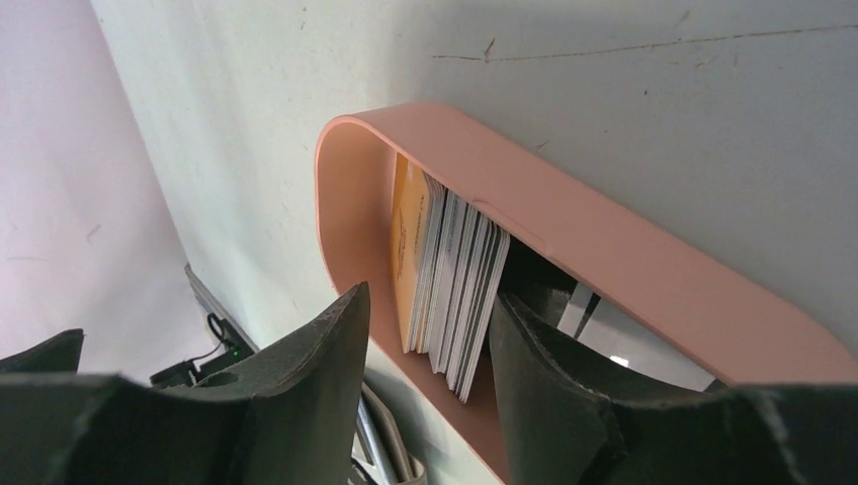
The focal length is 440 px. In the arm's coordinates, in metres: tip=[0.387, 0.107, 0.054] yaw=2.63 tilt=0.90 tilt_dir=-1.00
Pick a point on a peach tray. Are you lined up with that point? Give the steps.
Peach tray: pixel (752, 338)
Where the gripper would land if lowered straight down: (453, 278)
Offset right in the image ≈ 0.085 m
Offset up in the image ≈ 0.024 m (measured in the arm's xy plane; from this camera angle, the point appears below the landing spot)
Image right, in the arm's axes = (cos(yaw), sin(yaw)) = (cos(2.63), sin(2.63)) = (-0.872, 0.490)
Image up, in the arm's axes = (-sin(yaw), cos(yaw)) = (-0.490, -0.872)
Move = offset right * image right + offset up * image up = 0.085 * (-0.872, 0.490) + 0.024 * (-0.490, -0.872) = (-0.086, 0.021) m
Target = tip + move = (0.387, 0.107) + (-0.086, 0.021) = (0.301, 0.128) m
Distance to move = sqrt((-0.086)^2 + 0.021^2) = 0.089 m
Lined up (within 0.02 m)? 0.089 >= 0.02, so no
